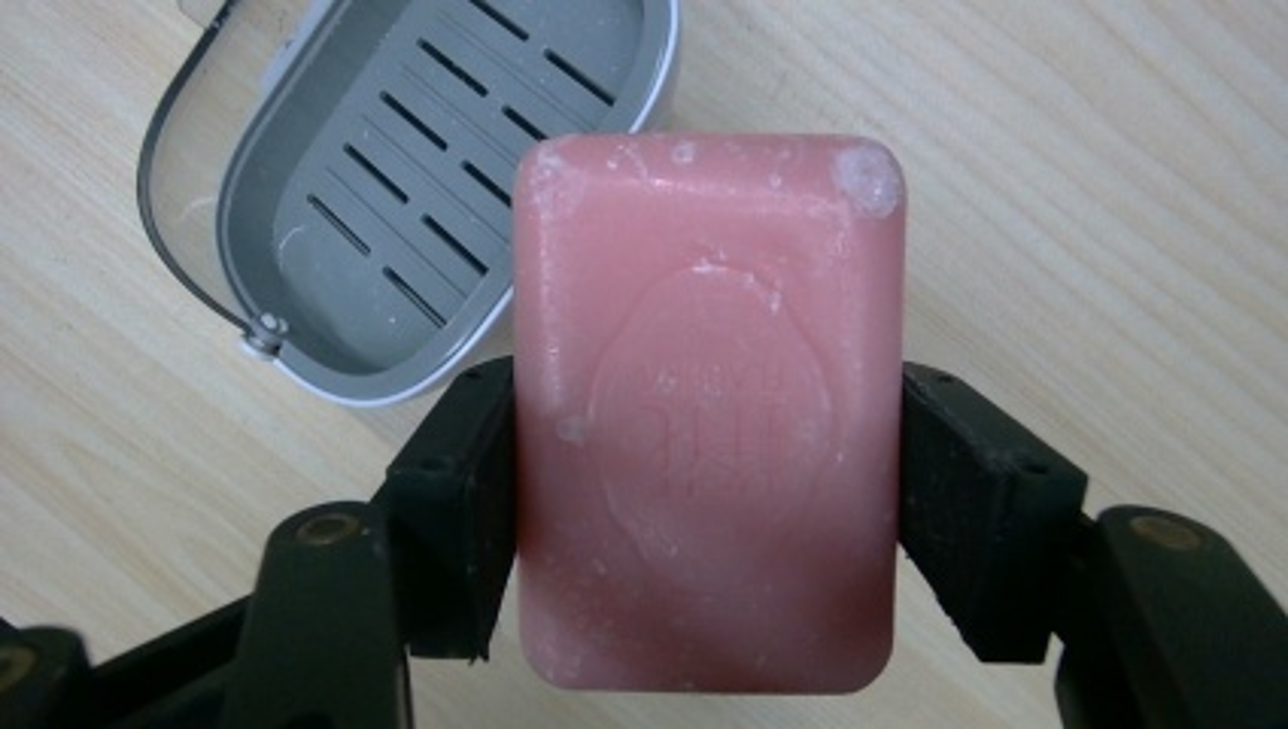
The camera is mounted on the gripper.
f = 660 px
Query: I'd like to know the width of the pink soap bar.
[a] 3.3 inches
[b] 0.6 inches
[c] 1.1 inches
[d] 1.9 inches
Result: [d]
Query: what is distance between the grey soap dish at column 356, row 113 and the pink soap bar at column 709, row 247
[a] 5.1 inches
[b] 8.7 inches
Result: [a]
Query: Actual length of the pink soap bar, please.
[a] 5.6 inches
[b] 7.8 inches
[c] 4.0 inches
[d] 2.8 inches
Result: [d]
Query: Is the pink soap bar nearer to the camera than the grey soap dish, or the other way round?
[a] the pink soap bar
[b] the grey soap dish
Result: [a]
